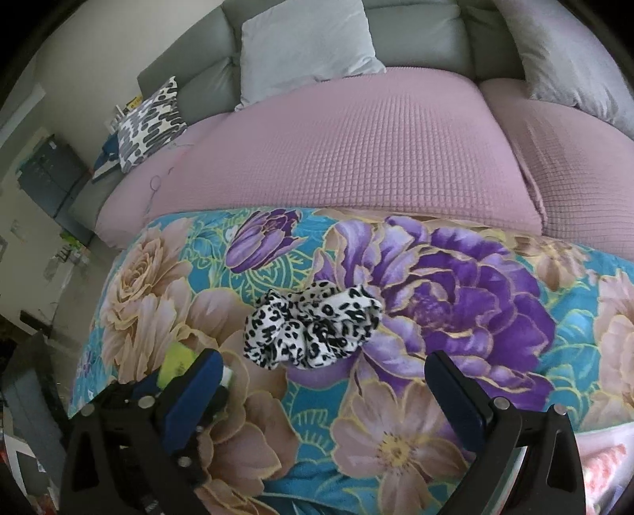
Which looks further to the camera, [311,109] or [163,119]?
[163,119]

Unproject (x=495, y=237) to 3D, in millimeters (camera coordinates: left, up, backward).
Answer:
(-136, 33, -154)

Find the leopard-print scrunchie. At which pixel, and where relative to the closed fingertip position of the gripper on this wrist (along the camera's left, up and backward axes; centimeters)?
(313, 325), offset (0.6, 1.0, -0.7)

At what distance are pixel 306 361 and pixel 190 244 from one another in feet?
0.710

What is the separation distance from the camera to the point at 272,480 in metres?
0.119

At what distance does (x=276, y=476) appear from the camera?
12.1 cm

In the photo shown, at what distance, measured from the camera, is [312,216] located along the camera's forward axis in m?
0.226

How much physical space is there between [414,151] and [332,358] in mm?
230

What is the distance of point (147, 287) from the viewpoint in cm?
25.8

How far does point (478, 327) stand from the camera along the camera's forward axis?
12.8 cm

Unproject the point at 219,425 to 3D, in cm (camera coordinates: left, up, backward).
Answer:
(7.8, -11.1, -15.0)

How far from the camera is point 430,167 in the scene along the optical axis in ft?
0.702

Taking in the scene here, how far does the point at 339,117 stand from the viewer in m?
0.303

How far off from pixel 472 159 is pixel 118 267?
561 mm

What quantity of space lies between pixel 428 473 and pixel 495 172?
0.281 m

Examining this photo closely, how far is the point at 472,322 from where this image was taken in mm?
131

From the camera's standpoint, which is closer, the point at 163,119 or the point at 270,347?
the point at 270,347

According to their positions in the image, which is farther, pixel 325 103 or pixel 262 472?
pixel 325 103
